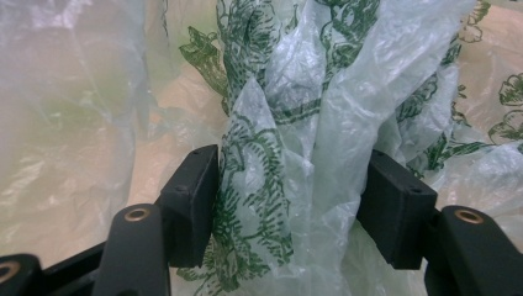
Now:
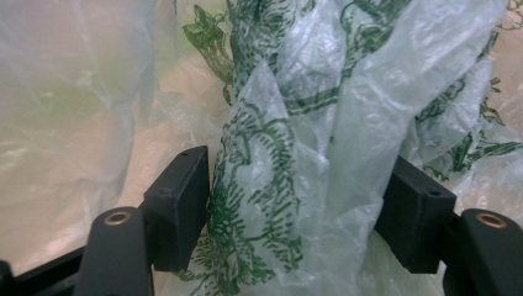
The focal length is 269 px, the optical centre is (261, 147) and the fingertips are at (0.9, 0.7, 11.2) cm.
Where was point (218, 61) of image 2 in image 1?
[215, 76]
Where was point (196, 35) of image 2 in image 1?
[192, 53]
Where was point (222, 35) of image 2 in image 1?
[216, 51]
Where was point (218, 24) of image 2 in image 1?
[212, 41]
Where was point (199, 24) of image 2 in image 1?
[194, 43]
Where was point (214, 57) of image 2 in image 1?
[210, 73]
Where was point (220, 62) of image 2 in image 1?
[216, 77]
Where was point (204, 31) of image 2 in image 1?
[199, 49]
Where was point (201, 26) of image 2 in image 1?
[196, 45]
